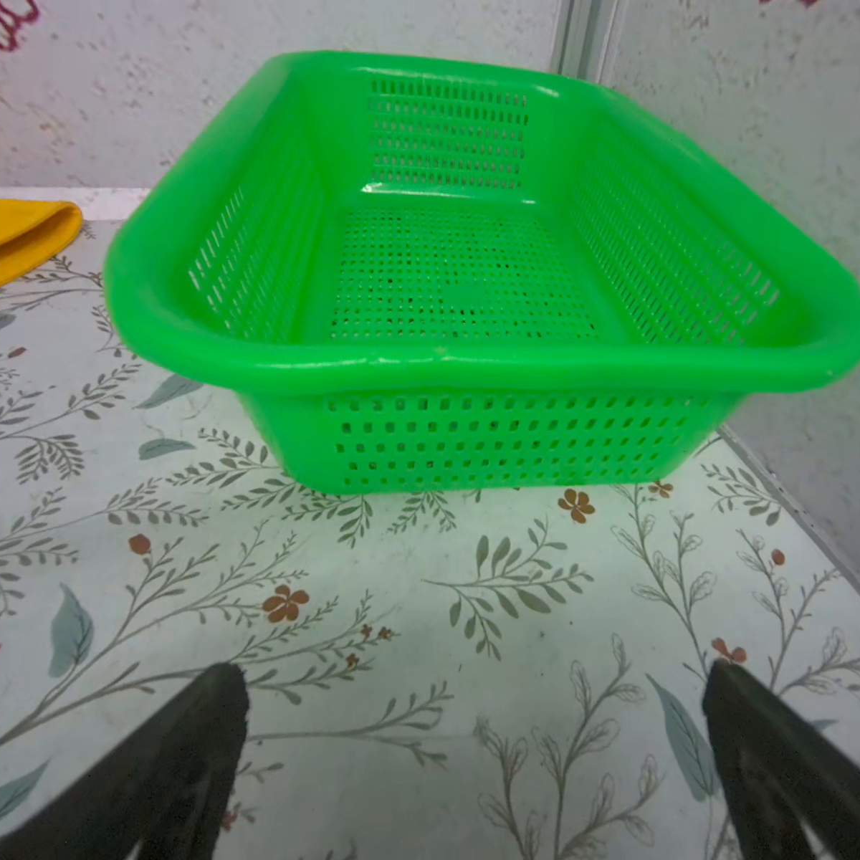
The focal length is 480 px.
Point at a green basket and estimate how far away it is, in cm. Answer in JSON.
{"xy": [476, 282], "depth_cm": 34.6}
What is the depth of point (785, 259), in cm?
20.2
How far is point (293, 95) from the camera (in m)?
0.32
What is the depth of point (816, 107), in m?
0.26
